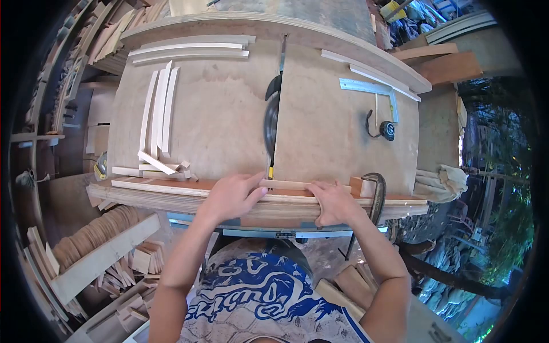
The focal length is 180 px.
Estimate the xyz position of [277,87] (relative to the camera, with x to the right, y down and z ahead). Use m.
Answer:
(0.004, -0.280, 0.478)

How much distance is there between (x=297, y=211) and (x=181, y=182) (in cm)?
32.3

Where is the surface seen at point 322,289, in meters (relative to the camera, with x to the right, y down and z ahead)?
(0.496, 1.192, 1.592)

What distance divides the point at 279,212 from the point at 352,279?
5.876 feet

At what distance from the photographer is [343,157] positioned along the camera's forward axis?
1.712 feet

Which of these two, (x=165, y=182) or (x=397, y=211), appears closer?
(x=165, y=182)

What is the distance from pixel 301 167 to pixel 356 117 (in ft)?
0.855

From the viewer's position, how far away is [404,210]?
1.575 ft

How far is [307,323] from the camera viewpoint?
205 mm

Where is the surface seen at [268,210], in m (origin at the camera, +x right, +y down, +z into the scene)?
(-0.019, 0.071, 0.402)

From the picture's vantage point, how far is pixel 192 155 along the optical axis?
1.487 feet

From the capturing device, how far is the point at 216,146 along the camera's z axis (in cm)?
46.3

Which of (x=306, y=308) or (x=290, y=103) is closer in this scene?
(x=306, y=308)

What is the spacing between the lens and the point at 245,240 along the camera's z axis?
0.620 metres

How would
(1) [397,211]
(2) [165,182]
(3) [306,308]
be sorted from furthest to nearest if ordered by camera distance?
(1) [397,211]
(2) [165,182]
(3) [306,308]

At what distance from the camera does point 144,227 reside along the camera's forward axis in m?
1.042

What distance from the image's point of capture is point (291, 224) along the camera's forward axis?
467 mm

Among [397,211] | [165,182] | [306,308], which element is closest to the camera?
[306,308]

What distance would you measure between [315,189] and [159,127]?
463 millimetres

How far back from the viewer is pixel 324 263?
1.737 metres

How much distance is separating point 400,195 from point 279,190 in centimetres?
52.5

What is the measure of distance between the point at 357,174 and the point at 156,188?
0.594 meters
